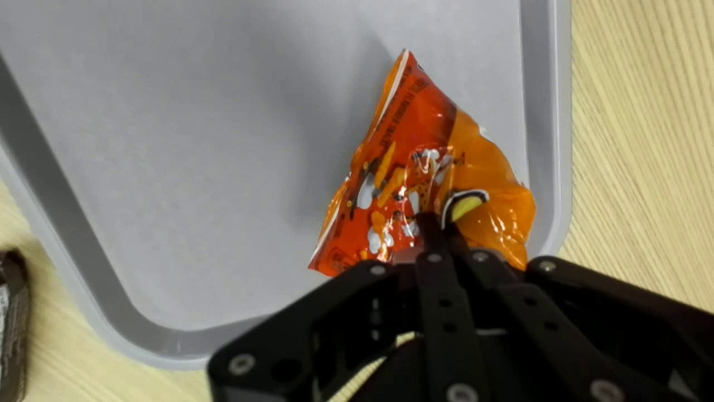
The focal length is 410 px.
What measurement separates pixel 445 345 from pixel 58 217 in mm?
236

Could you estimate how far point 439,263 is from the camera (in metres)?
0.116

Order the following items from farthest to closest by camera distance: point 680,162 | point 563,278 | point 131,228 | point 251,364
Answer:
1. point 680,162
2. point 131,228
3. point 563,278
4. point 251,364

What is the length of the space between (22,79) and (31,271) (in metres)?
0.118

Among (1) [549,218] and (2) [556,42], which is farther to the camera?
(1) [549,218]

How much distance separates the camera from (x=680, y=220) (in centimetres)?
28.8

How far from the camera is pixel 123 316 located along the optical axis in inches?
10.11

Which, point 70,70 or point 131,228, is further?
point 131,228

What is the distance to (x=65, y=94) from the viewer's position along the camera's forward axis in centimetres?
21.2

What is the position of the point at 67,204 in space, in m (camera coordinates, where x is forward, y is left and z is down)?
(0.230, 0.165, 0.004)

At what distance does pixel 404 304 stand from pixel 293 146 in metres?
0.140

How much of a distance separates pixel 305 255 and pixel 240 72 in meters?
0.117

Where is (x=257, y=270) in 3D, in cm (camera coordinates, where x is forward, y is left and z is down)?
(26.4, 6.7, 4.8)

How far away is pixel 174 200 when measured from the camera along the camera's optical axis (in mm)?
240

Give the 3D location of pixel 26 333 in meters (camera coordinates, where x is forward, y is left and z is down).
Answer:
(0.261, 0.214, 0.088)

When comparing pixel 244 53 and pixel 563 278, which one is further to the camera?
pixel 244 53

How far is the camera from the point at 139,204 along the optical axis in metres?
0.238

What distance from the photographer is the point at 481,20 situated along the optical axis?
221 mm

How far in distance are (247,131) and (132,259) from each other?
11.0 cm

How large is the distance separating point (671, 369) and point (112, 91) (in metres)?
0.254

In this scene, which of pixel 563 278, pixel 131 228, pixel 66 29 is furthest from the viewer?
pixel 131 228

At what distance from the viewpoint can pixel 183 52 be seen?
0.211 meters

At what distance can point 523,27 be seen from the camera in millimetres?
223
